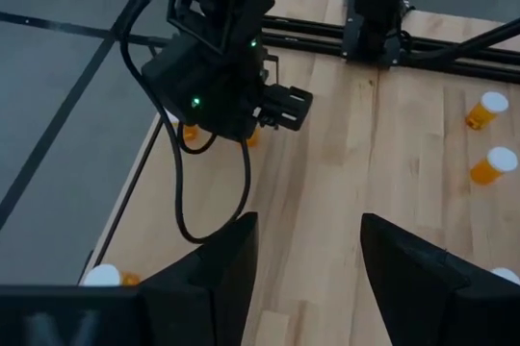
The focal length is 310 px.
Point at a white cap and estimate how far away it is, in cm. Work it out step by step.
Pixel: (502, 158)
Endpoints: (487, 160), (517, 160)
Apparent size = 517 - 487 = 30 px
Real size ≈ 4.8 cm
Depth = focal length · real size / apparent size = 310 · 4.8 / 30 = 49.6 cm
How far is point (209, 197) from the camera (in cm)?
50.1
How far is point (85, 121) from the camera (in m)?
1.62
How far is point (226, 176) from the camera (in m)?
0.52
